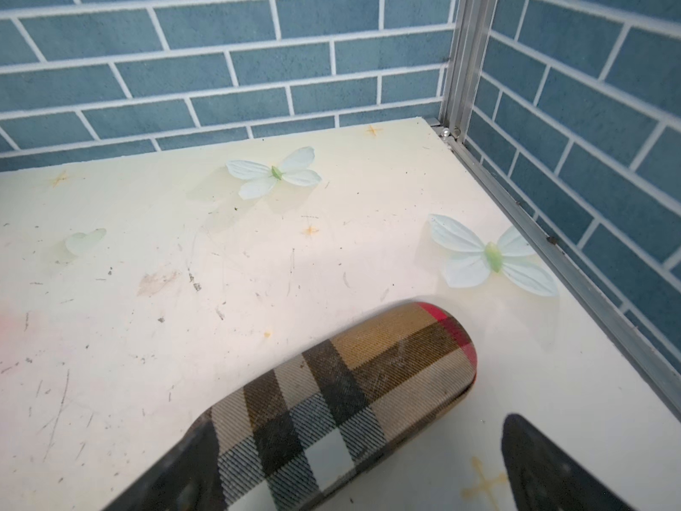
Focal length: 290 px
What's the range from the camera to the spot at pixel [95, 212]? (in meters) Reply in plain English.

Maybe 0.313m.

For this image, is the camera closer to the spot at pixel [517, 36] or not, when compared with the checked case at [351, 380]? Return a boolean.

false

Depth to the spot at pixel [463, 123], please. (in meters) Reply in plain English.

Estimated at 0.437m.

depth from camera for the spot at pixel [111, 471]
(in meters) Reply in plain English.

I'd say 0.156m.

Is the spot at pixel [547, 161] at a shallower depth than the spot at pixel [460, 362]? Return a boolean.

false

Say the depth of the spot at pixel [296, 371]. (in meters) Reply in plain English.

Looks like 0.151m.

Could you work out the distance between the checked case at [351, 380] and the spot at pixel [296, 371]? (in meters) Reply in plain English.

~0.030m

